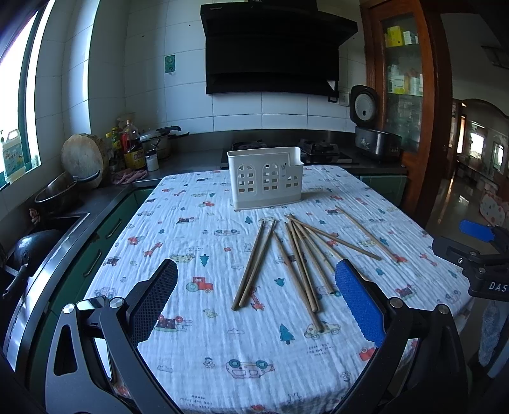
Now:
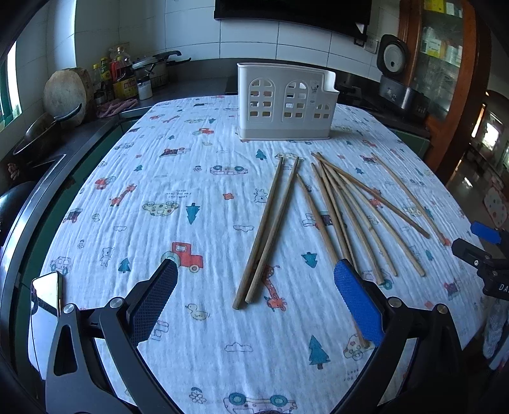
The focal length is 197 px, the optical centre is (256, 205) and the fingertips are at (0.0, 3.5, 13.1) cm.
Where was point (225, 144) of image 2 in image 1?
[223, 214]
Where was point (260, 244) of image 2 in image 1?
[248, 274]
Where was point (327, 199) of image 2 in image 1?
[293, 245]
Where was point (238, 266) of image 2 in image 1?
[234, 288]
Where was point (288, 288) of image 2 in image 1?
[265, 298]
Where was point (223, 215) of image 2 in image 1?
[224, 261]
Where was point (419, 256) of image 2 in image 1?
[369, 273]
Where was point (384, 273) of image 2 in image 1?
[334, 287]
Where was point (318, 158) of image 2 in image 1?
[289, 218]
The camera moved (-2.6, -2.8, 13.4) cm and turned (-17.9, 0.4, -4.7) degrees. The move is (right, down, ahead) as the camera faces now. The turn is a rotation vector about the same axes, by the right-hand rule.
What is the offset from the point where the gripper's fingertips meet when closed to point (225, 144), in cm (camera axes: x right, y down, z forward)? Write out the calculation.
Same point in image 1: (223, 214)
Lens distortion: small
Corrected for the turn = (223, 214) rotated by (17.9, -0.4, 4.7) degrees = (222, 148)
Disparity in y = 148 - 144 = 4 px, too small to triangulate
Depth: about 34.7 cm
Right of the camera: about -5.8 cm
Down from the camera: about -11.3 cm
From the fingertips = (right, down, depth) - fingertips = (-5.8, -11.3, 34.7) - (0.0, 3.5, 13.1) = (-5.8, -14.8, 21.6) cm
Between the fingers? no
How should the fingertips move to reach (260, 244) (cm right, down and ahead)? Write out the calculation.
Same point in image 1: (248, 274)
Lens distortion: too large to triangulate
Depth: about 20.2 cm
Right of the camera = (x - centre x) * depth / focal length = (260 - 256) * 20.2 / 197 = 0.4 cm
Down from the camera = (y - centre y) * depth / focal length = (244 - 205) * 20.2 / 197 = 4.0 cm
From the fingertips = (right, down, depth) - fingertips = (0.4, 4.0, 20.2) - (0.0, 3.5, 13.1) = (0.4, 0.5, 7.1) cm
Between the fingers? no
